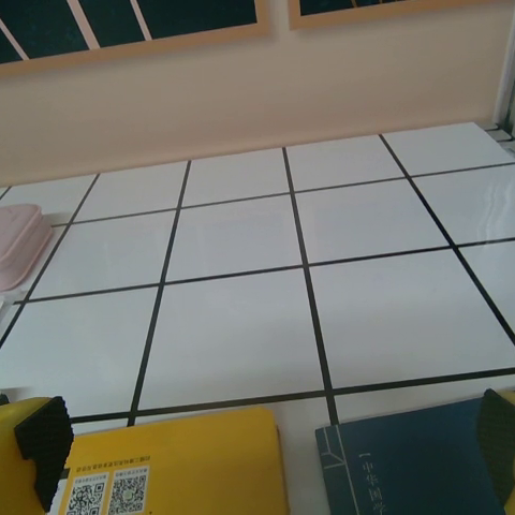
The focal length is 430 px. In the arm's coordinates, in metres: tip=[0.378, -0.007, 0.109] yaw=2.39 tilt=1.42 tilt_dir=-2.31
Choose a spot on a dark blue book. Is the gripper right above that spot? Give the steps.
Dark blue book: pixel (403, 472)
Where the gripper would land: below the image
Error right in the image: about 0.042 m
Error up in the image: about 0.031 m
Image right, in the arm's axes = (cos(yaw), sin(yaw)) = (cos(2.39), sin(2.39)) = (-0.731, 0.683)
Image up, in the arm's axes = (-sin(yaw), cos(yaw)) = (-0.683, -0.731)
Move = error right * image right + error up * image up = 0.042 * (-0.731, 0.683) + 0.031 * (-0.683, -0.731) = (-0.052, 0.006) m
Goal = tip + move = (0.378, -0.007) + (-0.052, 0.006) = (0.326, -0.001) m
Length of the move = sqrt((-0.052)^2 + 0.006^2) = 0.052 m
Lined up (within 0.02 m)? 0.052 >= 0.02, so no
